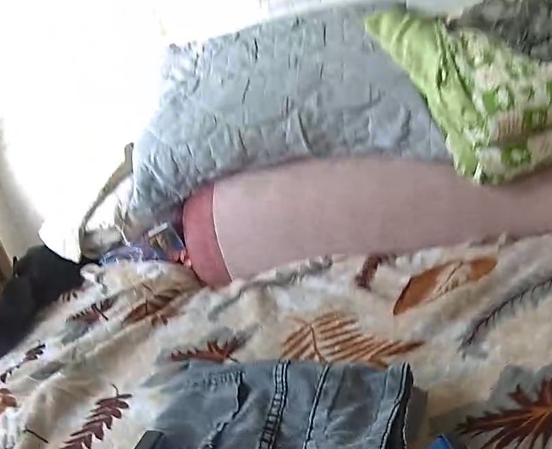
From this vantage point, how far off is pixel column 544, row 444? Roughly is fine.
Roughly 25 centimeters

Check: the pants located at column 291, row 423 nearer than 70 centimeters to camera?
Yep

What distance separates pixel column 536, row 411 from the camera? Roughly is fine.
Roughly 28 centimeters

How much distance separates the camera from pixel column 343, row 332? Roughly is fine.
Roughly 48 centimeters

Does pixel column 83, row 342 lie farther from the camera than pixel column 163, row 247?
Nope

